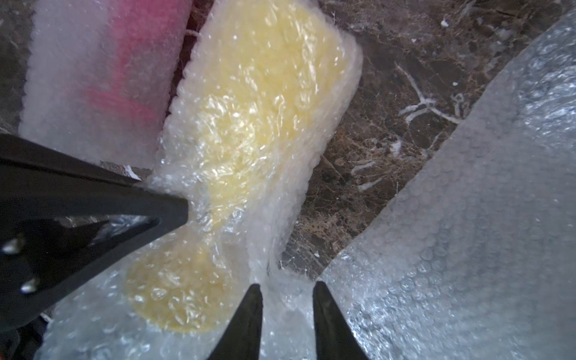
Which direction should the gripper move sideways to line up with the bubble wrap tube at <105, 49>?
left
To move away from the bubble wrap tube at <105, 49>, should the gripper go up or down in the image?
down
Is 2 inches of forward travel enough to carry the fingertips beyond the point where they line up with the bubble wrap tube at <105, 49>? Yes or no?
no
